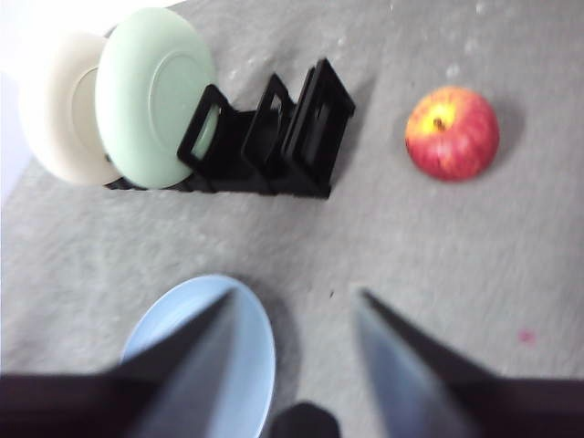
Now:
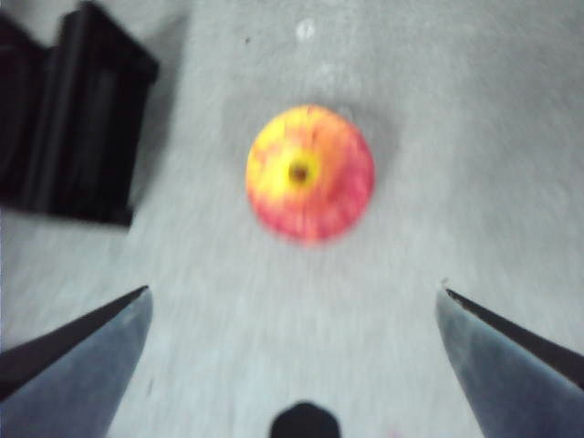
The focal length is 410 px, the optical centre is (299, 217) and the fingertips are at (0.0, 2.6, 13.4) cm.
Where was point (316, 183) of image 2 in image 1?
[452, 124]
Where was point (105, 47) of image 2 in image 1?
[327, 87]
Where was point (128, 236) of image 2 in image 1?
[326, 204]
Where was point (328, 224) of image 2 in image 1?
[460, 149]
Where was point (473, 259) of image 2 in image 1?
out of view
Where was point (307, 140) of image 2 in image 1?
[445, 101]
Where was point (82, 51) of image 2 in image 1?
[318, 82]
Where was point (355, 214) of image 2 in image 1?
[481, 146]
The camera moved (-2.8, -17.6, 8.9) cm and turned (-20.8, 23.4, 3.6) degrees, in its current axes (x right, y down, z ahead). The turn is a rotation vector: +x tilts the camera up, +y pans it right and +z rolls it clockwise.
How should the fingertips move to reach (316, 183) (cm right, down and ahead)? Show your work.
Match in image 1: (452, 124)
Lens distortion: small
Corrected for the turn = (452, 124) rotated by (20.8, -23.4, -3.6) degrees = (275, -49)
Disparity in y = -49 - 183 = -232 px
Pixels from centre = -49 - 217 = -266 px
Depth = (focal length * move down - pixels from centre * move ahead) / disparity = (410 * (-17.6) - (-266) * 8.9) / (-232) = (-7216 - (-2367.4)) / (-232) = -4848.6 / (-232) = 20.9 cm
Right of the camera = (x - centre x) * depth / focal length = (316 - 299) * 20.9 / 410 = 0.9 cm
Down from the camera = (y - centre y) * depth / focal length = (183 - 217) * 20.9 / 410 = -1.7 cm
Offset = (right, down, depth) - fingertips = (0.9, -1.7, 20.9) - (0.0, 2.6, 13.4) = (0.9, -4.3, 7.5) cm
Would the fingertips close on that exact spot? no
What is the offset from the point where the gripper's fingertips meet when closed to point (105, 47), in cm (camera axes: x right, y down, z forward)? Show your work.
Match in image 1: (327, 87)
Lens distortion: small
Corrected for the turn = (327, 87) rotated by (20.8, -23.4, -3.6) degrees = (121, -124)
Disparity in y = -124 - 47 = -171 px
Pixels from centre = -124 - 217 = -341 px
Depth = (focal length * move down - pixels from centre * move ahead) / disparity = (410 * (-17.6) - (-341) * 8.9) / (-171) = (-7216 - (-3034.9)) / (-171) = -4181.1 / (-171) = 24.5 cm
Right of the camera = (x - centre x) * depth / focal length = (105 - 299) * 24.5 / 410 = -11.6 cm
Down from the camera = (y - centre y) * depth / focal length = (47 - 217) * 24.5 / 410 = -10.2 cm
Offset = (right, down, depth) - fingertips = (-11.6, -10.2, 24.5) - (0.0, 2.6, 13.4) = (-11.6, -12.8, 11.1) cm
Would the fingertips close on that exact spot? no
